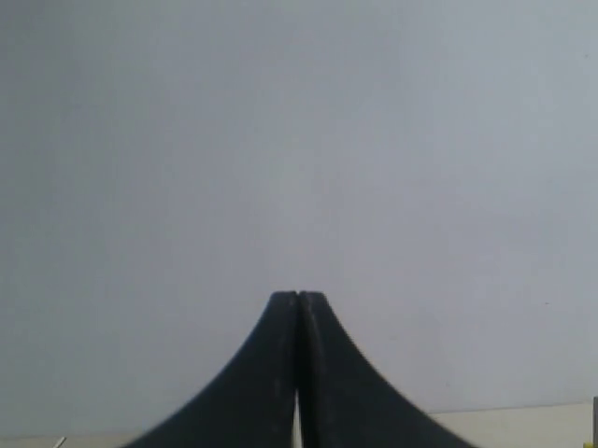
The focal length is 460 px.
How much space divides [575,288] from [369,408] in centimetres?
75.8

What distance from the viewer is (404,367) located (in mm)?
717

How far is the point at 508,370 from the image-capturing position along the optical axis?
0.716 m

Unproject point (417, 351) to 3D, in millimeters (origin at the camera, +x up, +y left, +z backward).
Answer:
(-229, -185, -714)

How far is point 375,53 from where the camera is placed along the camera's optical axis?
63.8cm

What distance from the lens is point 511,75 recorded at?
2.113 feet

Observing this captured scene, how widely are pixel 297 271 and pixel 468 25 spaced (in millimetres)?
420

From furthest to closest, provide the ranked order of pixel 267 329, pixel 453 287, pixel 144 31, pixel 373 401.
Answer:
pixel 453 287, pixel 144 31, pixel 267 329, pixel 373 401

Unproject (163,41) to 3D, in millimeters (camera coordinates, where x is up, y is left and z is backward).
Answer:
(220, 183, -631)

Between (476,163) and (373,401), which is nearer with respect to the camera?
(373,401)

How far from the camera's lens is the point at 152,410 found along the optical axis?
0.712 m

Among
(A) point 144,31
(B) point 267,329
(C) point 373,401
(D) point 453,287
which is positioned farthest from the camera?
(D) point 453,287

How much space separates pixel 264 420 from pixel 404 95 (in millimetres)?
629

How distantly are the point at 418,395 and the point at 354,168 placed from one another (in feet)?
1.215

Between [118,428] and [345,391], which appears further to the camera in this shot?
[118,428]

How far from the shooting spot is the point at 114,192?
662 mm

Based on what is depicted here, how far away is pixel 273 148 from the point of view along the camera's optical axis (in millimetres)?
655

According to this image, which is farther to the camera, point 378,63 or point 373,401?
point 378,63

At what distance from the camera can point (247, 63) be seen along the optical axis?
2.091 ft

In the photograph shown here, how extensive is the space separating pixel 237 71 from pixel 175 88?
3.54 inches

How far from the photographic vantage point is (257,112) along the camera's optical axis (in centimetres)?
64.7

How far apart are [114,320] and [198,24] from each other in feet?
1.459

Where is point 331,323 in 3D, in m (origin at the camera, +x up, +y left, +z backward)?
(-0.026, -0.007, -0.098)
